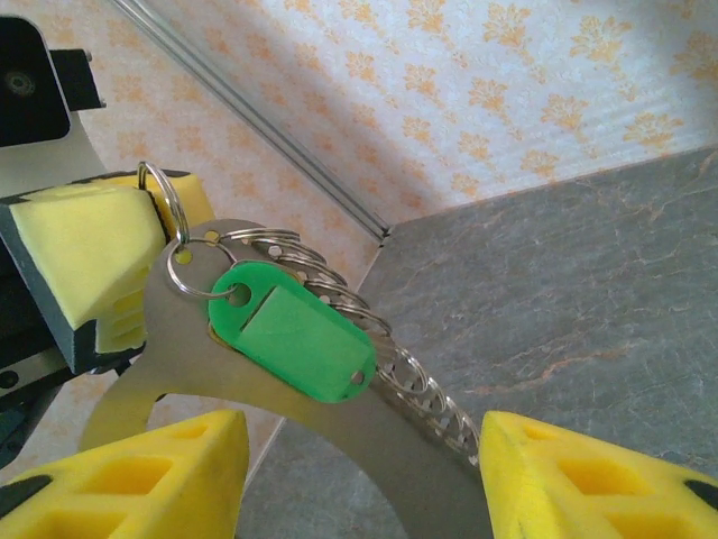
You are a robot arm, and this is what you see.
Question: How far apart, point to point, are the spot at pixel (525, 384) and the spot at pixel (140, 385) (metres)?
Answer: That's roughly 0.409 m.

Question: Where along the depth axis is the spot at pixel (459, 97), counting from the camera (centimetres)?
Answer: The depth is 57.8 cm.

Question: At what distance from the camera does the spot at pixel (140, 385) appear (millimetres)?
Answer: Close to 110 mm.

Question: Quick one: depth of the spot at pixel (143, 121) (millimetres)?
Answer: Depth: 744 mm.

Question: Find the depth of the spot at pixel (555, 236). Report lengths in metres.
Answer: The depth is 0.542 m.

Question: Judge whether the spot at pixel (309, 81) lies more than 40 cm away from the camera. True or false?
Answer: true

